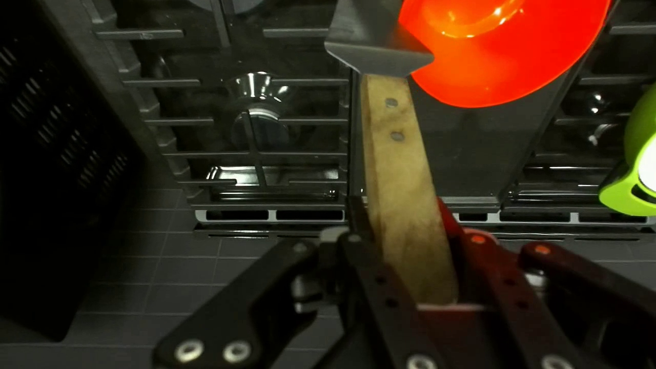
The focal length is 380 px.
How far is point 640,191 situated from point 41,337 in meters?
0.690

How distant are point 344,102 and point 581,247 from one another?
1.644ft

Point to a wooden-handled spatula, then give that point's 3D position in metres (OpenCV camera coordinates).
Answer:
(400, 159), at (0.032, -0.012, 0.170)

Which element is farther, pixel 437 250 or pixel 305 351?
pixel 305 351

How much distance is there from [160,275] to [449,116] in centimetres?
50.7

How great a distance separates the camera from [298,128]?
472 mm

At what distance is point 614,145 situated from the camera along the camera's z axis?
1.573 ft

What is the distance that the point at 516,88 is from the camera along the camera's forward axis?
31.3 cm

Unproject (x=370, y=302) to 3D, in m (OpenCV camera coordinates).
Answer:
(0.010, 0.028, 0.088)

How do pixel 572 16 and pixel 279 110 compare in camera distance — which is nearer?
pixel 572 16

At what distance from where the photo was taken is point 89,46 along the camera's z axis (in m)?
0.466

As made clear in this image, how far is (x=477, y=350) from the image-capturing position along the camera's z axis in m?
0.083

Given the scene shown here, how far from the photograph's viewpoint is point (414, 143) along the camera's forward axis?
177 millimetres

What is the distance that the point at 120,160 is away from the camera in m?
0.576

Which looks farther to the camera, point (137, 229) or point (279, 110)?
point (137, 229)

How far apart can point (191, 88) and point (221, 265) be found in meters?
0.315

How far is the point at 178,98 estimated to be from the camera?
43.6 cm

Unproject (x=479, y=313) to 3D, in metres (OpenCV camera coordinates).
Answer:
(0.038, 0.033, 0.095)
